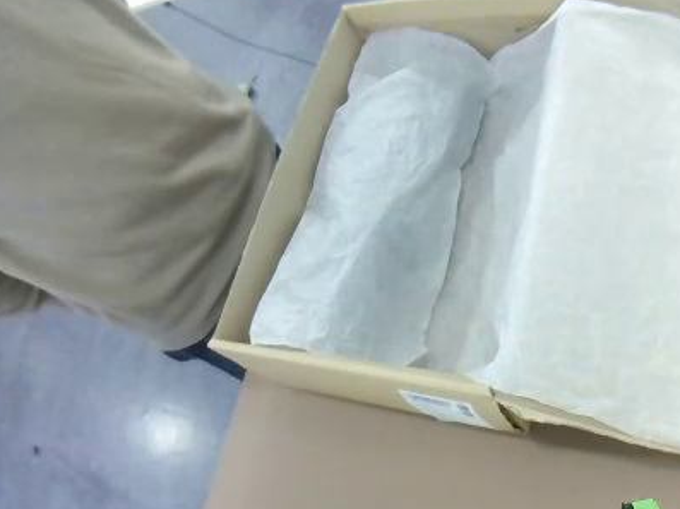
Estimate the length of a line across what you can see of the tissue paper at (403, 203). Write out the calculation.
Physical size ≈ 12.1 cm
Opposite edges: (316, 179), (456, 218)
Size in pixels = √((456 - 316)² + (218 - 179)²) = 145 px
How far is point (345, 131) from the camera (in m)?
0.498
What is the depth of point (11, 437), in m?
2.112
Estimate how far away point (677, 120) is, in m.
0.418
